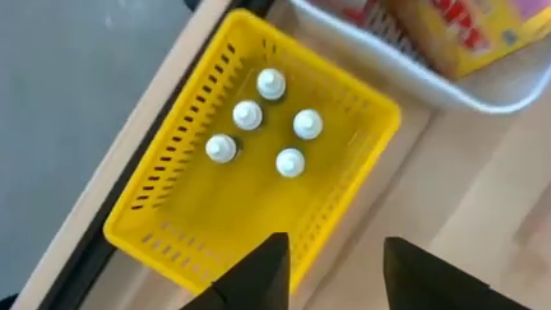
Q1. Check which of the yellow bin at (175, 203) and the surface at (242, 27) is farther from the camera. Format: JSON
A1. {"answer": "yellow bin at (175, 203)"}

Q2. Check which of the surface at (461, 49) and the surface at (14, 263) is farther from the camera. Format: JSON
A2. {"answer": "surface at (14, 263)"}

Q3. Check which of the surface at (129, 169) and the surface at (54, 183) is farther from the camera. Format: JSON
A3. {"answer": "surface at (54, 183)"}

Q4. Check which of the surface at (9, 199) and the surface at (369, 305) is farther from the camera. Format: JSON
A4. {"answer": "surface at (9, 199)"}

